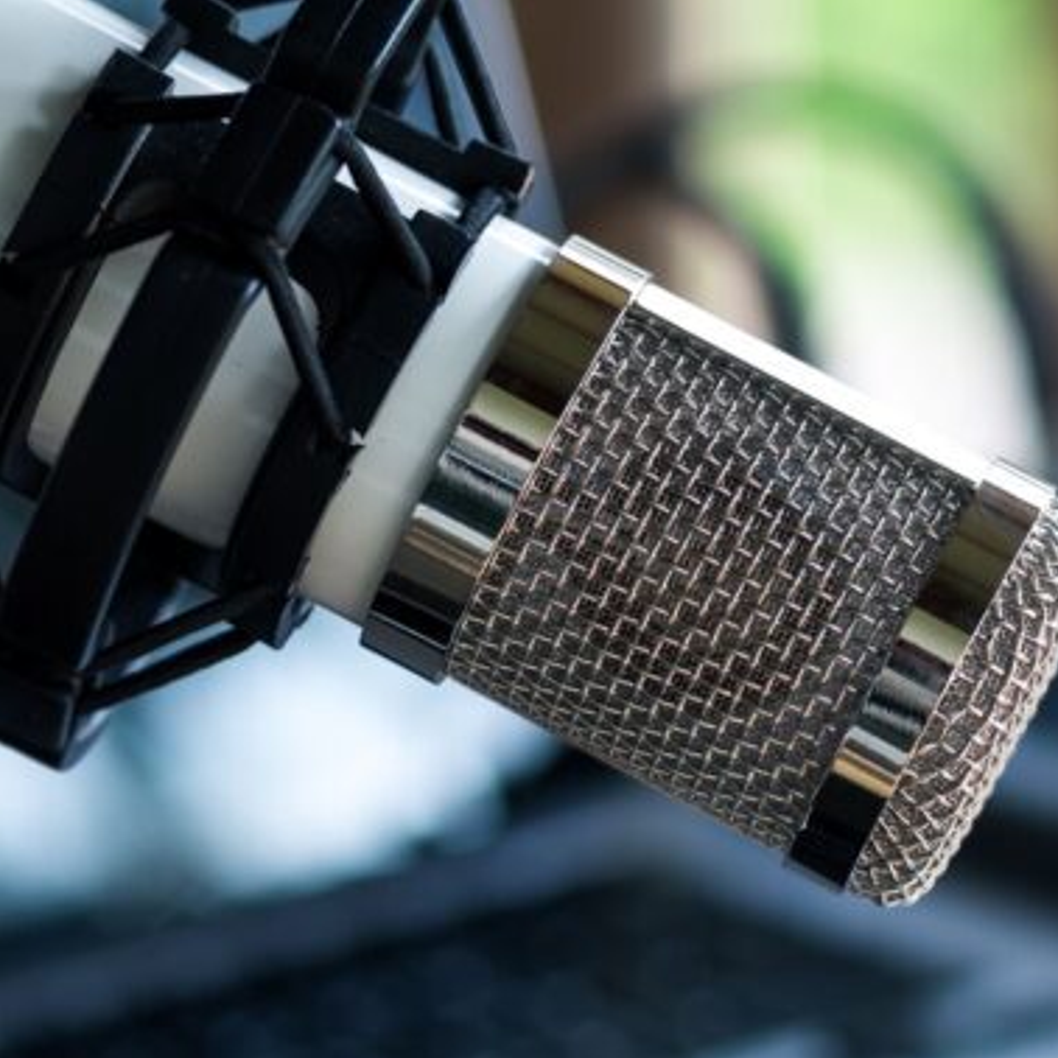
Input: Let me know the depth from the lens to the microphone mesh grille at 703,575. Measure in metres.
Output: Roughly 0.504 m
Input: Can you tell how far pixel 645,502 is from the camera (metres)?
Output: Roughly 0.502 m
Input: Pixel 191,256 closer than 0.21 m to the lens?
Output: No
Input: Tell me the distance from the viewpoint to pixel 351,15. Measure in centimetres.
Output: Roughly 48.9 cm
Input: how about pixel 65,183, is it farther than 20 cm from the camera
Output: Yes
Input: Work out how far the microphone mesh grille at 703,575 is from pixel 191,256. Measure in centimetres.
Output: Roughly 6.0 cm
